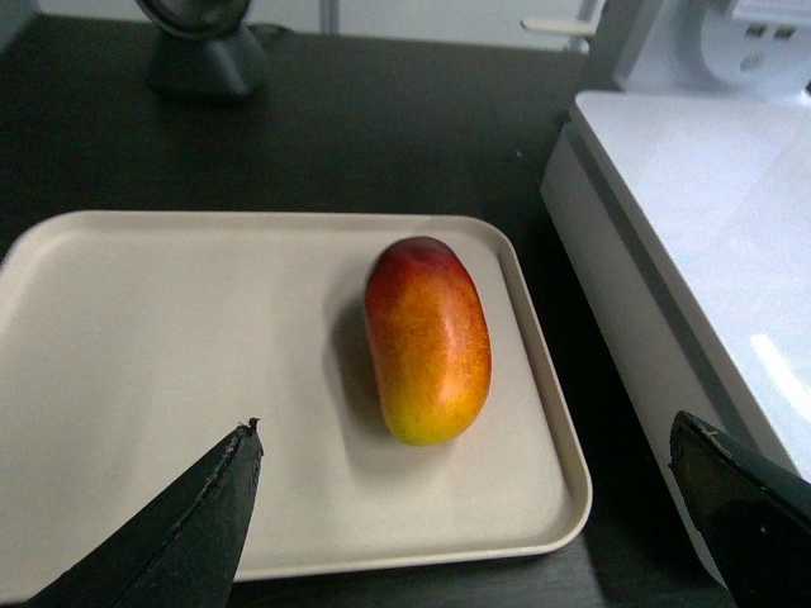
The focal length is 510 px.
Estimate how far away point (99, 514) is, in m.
0.216
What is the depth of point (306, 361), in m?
0.276
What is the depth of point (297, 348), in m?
0.280
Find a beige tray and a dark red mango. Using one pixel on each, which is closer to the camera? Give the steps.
Beige tray: pixel (152, 341), depth ≈ 27.6 cm
Dark red mango: pixel (428, 341), depth ≈ 22.5 cm
Comparison: 22.5 < 27.6
Closer to the camera: dark red mango
